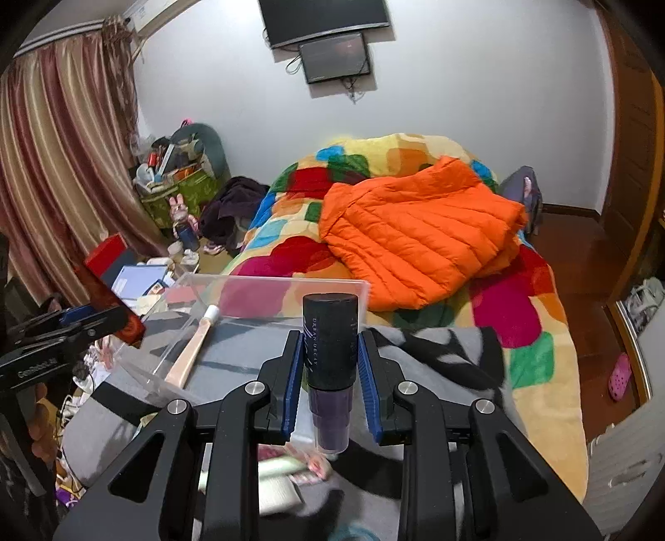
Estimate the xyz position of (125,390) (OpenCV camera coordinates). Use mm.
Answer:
(-278, 158, 246)

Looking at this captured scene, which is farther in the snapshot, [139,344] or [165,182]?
[165,182]

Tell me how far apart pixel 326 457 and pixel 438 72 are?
174.4 centimetres

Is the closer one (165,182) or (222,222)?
(222,222)

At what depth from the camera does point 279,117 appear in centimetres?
146.9

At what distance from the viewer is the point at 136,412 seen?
222 mm

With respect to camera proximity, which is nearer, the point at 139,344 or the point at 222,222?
the point at 139,344

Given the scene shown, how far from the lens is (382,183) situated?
1.838 feet

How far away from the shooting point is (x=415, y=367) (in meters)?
0.225

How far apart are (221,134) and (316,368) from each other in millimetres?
1993

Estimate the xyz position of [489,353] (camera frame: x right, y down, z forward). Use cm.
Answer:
(17.8, 8.4, 23.2)

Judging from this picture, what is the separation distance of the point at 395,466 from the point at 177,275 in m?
0.963

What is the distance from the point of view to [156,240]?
166.1 centimetres

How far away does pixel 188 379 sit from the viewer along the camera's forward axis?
0.264 m

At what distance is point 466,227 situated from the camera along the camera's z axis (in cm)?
41.5

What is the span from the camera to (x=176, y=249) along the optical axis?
3.374 ft

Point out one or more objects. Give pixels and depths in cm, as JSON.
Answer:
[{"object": "red pouch", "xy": [131, 331], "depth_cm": 16.1}, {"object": "orange quilted jacket", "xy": [420, 241], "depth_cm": 45.1}, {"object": "brush", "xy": [191, 354], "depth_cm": 28.1}]

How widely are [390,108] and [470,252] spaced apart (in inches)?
53.15
